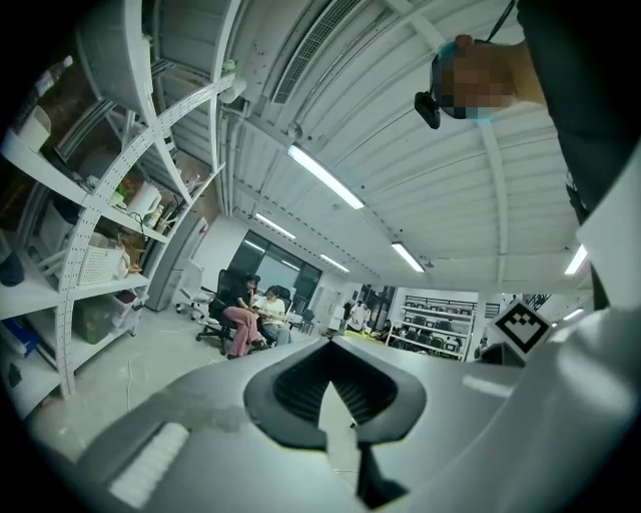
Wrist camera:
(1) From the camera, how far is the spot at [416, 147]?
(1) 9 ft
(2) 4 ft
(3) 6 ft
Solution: 2
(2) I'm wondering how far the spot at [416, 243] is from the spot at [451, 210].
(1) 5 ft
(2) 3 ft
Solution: 2
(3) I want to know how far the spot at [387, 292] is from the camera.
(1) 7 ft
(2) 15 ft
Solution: 2
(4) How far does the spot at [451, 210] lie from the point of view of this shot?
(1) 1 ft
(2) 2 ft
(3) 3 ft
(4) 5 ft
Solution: 4
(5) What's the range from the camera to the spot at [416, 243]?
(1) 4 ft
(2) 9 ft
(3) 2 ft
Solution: 2
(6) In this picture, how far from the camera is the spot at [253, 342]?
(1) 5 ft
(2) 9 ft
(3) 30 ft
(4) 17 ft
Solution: 1
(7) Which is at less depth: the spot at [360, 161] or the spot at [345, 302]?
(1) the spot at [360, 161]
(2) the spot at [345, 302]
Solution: 1
